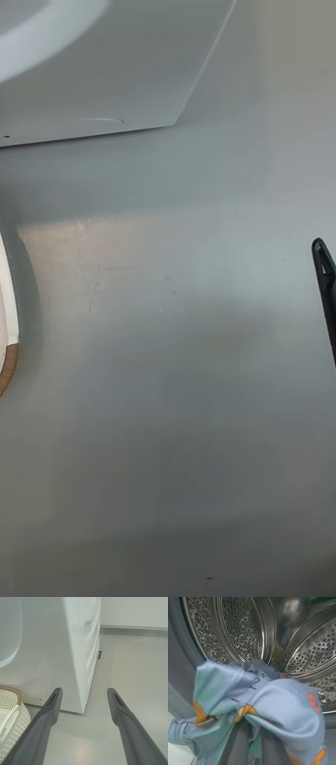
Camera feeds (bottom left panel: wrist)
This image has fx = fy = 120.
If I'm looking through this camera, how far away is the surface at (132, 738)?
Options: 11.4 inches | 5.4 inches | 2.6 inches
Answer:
2.6 inches
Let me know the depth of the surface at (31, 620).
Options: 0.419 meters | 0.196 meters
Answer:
0.196 meters
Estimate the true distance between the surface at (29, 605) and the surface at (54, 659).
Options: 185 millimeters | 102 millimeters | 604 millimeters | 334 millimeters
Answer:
102 millimeters
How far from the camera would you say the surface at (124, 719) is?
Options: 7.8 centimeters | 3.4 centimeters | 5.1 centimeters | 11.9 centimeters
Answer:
7.8 centimeters
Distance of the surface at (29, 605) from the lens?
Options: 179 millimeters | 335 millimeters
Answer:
179 millimeters
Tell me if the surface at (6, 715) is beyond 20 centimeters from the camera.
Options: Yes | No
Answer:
Yes
